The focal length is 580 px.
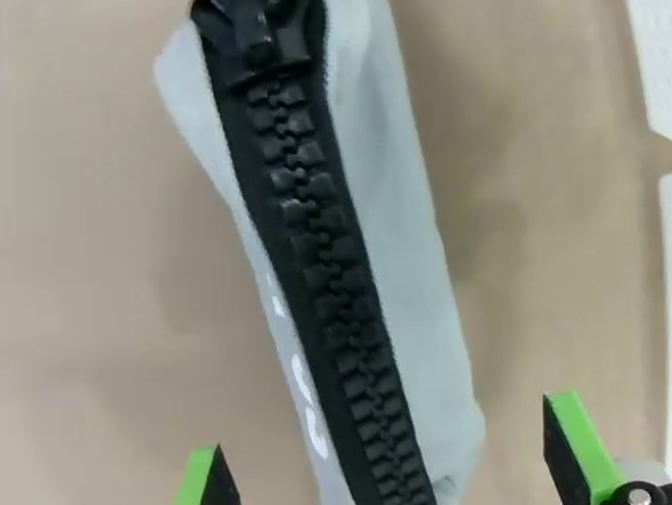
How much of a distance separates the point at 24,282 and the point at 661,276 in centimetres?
29.7

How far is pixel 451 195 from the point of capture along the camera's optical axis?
232mm

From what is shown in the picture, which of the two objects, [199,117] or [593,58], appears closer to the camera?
[199,117]

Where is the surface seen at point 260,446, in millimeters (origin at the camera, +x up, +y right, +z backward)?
(-94, -37, -269)

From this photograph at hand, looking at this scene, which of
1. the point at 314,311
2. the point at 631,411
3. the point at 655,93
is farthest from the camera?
the point at 631,411

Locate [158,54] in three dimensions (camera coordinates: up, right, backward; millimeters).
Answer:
(77, -70, -210)

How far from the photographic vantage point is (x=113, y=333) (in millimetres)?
248

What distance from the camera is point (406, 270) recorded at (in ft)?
0.763

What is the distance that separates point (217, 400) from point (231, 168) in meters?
0.152

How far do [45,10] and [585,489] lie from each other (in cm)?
24.5

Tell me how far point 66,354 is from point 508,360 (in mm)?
208

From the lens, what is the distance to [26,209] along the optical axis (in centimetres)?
22.8

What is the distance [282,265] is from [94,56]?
0.446 ft

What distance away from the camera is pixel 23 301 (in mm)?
242

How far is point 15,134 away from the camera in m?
0.217

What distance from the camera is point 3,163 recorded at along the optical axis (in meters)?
0.221

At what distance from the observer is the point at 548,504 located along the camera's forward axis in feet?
0.952

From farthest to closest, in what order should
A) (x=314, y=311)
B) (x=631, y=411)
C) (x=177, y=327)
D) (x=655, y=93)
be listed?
(x=631, y=411) > (x=177, y=327) > (x=655, y=93) > (x=314, y=311)

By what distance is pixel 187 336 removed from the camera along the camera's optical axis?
0.249 meters

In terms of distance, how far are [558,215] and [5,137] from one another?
0.240 meters

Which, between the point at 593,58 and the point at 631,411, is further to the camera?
the point at 631,411

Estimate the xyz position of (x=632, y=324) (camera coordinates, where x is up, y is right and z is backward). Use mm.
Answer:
(-34, 143, -254)

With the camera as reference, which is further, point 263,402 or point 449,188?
point 263,402
